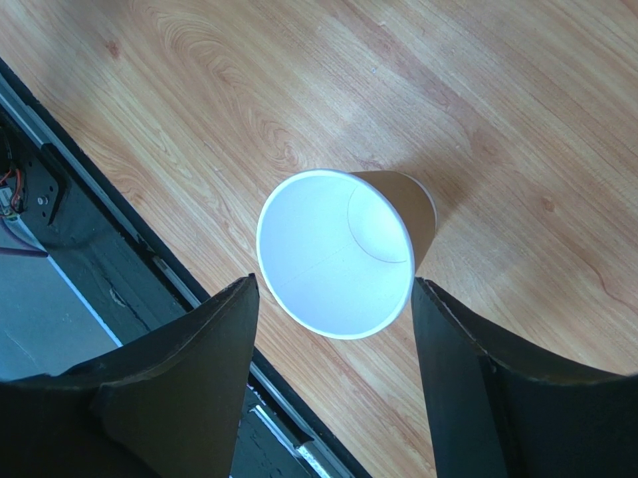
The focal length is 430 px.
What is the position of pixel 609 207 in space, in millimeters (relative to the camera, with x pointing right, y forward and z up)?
(157, 224, 17)

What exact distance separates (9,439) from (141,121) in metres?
0.39

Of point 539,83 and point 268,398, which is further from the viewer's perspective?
point 268,398

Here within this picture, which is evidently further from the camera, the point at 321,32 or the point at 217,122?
the point at 217,122

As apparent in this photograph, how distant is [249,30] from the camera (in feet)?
1.01

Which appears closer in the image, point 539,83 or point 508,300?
point 539,83

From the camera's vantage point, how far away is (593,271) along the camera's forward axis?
0.24 m

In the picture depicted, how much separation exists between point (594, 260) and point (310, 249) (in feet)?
0.53

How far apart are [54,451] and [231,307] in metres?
0.07

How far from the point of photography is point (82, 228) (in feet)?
1.57

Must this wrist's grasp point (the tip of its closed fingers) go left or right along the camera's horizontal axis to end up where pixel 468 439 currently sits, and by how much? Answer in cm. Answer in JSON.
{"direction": "right", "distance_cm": 2.5}

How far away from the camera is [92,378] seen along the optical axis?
0.220 ft

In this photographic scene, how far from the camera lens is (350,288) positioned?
0.26m

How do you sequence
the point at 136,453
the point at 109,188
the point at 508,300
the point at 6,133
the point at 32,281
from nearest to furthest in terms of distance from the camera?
the point at 136,453
the point at 508,300
the point at 109,188
the point at 6,133
the point at 32,281

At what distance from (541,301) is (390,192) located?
0.422ft

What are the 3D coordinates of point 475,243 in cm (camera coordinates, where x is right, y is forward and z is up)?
(9.9, 26.7, -0.3)

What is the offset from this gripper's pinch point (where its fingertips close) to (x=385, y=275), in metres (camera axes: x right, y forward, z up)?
(0.039, 0.133, -0.008)

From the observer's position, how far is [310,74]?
0.29m

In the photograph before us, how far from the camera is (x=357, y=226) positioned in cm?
30.1

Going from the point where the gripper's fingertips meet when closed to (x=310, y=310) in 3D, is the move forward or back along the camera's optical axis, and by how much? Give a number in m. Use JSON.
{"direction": "forward", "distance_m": 0.088}

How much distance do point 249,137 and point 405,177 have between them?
0.13m

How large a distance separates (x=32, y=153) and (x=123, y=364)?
498 millimetres

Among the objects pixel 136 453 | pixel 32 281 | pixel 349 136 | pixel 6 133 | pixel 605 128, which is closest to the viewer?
pixel 136 453

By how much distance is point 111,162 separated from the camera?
0.43 meters

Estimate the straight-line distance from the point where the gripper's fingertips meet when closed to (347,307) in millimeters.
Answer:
97

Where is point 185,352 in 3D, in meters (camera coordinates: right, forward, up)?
(-0.026, 0.085, -0.022)

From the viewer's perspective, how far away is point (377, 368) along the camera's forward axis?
0.33 meters
